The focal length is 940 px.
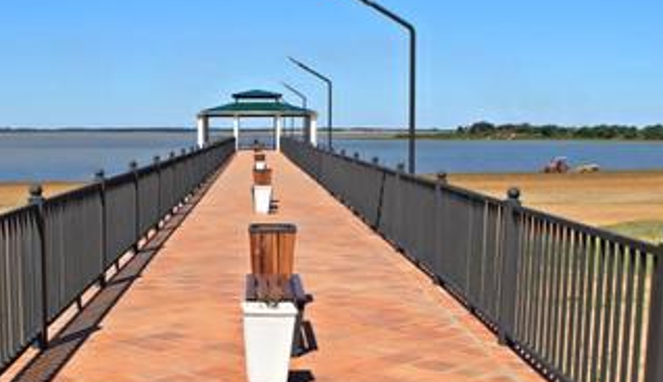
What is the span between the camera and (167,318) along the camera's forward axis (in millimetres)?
7677

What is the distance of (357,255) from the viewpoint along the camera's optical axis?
11.6 m

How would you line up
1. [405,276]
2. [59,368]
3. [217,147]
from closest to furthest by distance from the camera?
[59,368] → [405,276] → [217,147]

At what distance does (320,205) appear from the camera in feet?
63.2

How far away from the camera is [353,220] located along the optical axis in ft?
53.1

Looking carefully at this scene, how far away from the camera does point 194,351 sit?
658 cm

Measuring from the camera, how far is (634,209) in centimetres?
3164

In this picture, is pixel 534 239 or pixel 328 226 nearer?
pixel 534 239

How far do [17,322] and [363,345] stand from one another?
2.46 meters

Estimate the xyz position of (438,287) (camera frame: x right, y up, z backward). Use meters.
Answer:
(1.06, -0.95, -9.39)

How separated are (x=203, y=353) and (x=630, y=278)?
307 centimetres

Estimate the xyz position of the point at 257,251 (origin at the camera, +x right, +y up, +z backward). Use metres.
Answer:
(-0.56, -0.46, -7.04)

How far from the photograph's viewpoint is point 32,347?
21.4 feet

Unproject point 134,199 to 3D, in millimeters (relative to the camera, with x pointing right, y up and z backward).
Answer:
(-2408, -103, -11336)

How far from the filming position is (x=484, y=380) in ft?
19.6

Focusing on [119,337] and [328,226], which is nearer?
[119,337]

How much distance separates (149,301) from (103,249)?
997 millimetres

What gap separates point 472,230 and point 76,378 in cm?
346

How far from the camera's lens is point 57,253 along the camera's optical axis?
23.1 feet

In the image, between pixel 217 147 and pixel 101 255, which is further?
pixel 217 147

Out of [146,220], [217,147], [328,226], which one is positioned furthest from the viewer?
[217,147]

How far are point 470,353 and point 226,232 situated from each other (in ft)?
25.6

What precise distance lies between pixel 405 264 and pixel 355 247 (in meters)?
1.59
